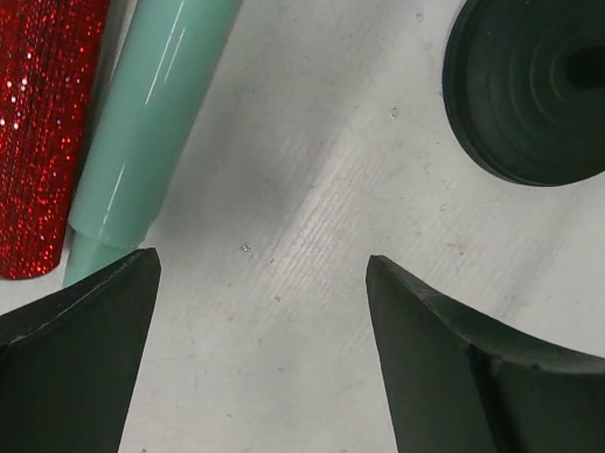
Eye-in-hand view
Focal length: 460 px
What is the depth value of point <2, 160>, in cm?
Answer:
15.6 centimeters
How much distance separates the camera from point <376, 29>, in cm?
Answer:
20.3 centimeters
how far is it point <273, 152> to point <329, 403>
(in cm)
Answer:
13.9 centimeters
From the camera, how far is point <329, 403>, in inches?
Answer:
9.9 inches
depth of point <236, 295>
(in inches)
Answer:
8.8 inches
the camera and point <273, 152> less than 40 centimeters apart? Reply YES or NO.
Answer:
YES
